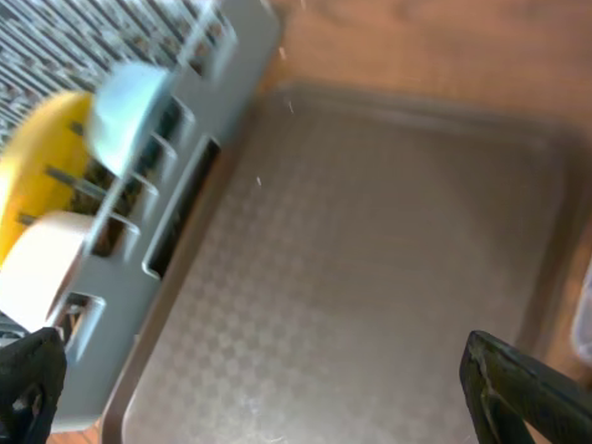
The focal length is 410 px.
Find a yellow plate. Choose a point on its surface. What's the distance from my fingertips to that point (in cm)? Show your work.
Where the fingertips would meet: at (256, 366), depth ~ 9.5 cm
Yellow plate: at (19, 190), depth ~ 33.6 cm
Forward = object depth - fingertip depth = 33.6 - 9.5 = 24.1 cm
Right of the fingertips ~ -20.0 cm
Down from the fingertips ~ -5.8 cm
Distance = sqrt(forward**2 + right**2 + down**2) = sqrt(24.1**2 + (-20.0)**2 + (-5.8)**2) = 31.9 cm
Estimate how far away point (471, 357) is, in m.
0.09
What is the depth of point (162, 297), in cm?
39.5
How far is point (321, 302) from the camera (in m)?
0.34
